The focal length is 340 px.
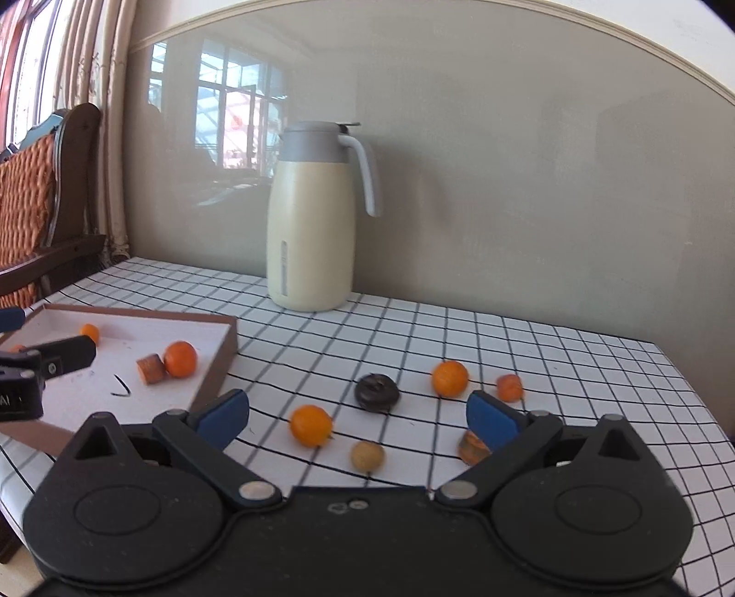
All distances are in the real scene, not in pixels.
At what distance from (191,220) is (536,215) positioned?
675mm

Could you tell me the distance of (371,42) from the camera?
0.444 m

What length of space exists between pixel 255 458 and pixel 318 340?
0.661 ft

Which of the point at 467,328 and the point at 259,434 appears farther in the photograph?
the point at 467,328

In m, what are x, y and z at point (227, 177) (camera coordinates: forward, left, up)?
(0.603, 0.264, 0.268)

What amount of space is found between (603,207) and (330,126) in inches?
17.93

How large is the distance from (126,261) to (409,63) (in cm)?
72.9

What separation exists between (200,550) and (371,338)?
1.356ft

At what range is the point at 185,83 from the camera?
541mm

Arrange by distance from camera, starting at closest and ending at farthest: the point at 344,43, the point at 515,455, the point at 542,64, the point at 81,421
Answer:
the point at 515,455, the point at 81,421, the point at 542,64, the point at 344,43

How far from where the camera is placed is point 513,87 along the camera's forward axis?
16.50 inches

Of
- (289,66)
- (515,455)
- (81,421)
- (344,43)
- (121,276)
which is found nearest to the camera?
(515,455)

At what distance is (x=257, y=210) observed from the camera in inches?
24.15

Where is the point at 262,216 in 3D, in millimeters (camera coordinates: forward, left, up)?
(617, 188, 183)

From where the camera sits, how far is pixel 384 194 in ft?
1.792

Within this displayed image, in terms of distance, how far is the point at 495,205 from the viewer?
19.85 inches

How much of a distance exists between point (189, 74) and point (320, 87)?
322 millimetres

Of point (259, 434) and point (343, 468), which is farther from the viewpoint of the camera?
point (259, 434)

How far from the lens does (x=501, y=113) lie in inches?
17.46

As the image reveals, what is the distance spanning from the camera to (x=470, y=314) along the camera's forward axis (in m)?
0.537

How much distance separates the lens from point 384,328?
478mm

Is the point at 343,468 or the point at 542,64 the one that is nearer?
the point at 343,468

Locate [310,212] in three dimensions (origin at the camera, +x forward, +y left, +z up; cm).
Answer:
(44.5, 6.8, 13.5)
